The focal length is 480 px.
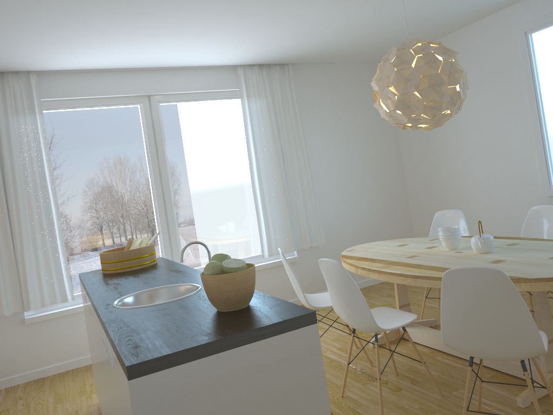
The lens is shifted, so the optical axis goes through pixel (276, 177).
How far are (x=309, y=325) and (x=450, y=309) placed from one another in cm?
94

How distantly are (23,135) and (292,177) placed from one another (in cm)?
269

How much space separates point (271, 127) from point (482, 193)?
236 centimetres

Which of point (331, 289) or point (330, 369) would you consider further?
point (330, 369)

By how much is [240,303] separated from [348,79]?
180 inches

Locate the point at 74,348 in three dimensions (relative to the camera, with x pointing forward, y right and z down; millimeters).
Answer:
(4336, -1830, 1555)

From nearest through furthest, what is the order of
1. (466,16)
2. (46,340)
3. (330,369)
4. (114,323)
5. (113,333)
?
(113,333) → (114,323) → (330,369) → (46,340) → (466,16)

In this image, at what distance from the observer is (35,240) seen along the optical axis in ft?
13.7

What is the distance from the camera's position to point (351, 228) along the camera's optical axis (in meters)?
5.71

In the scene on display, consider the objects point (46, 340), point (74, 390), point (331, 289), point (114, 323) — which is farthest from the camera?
point (46, 340)

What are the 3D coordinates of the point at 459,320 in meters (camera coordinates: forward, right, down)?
(2.15, 0.83, 0.64)

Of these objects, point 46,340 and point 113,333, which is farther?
point 46,340

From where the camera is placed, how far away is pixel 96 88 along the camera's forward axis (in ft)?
15.1

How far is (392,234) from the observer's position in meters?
5.96

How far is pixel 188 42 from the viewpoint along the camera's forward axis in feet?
13.6

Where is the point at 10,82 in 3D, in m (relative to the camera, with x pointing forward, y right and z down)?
(4.22, -2.35, -0.84)

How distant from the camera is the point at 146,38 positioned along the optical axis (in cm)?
387

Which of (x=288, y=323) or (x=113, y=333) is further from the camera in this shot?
(x=113, y=333)

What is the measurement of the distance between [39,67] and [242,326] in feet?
12.0

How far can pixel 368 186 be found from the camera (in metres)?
5.86

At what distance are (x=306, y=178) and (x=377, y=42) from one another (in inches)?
65.1

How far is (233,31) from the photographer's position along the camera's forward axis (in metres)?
4.02

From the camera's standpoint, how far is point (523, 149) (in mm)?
4567
